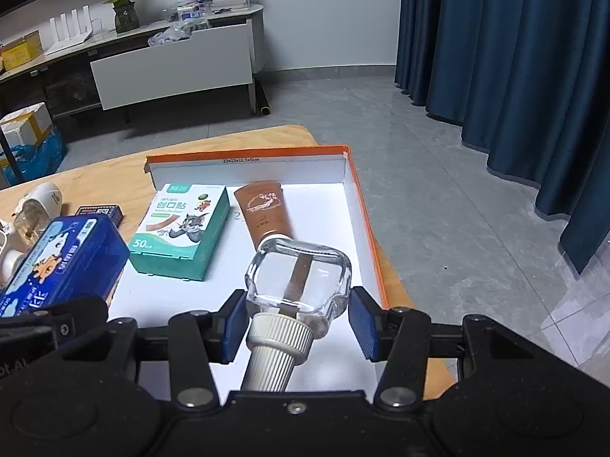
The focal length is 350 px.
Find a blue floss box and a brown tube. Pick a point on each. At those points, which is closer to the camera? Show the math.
Blue floss box: pixel (78, 257), depth ≈ 15.0 cm
Brown tube: pixel (259, 199), depth ≈ 33.3 cm
Comparison: 15.0 < 33.3
Closer to the camera: blue floss box
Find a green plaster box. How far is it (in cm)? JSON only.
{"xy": [174, 243], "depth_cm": 27.8}
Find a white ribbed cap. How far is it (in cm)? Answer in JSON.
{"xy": [280, 341], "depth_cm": 11.1}
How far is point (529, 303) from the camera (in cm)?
66.0
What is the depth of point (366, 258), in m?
0.263
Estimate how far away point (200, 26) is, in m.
1.086
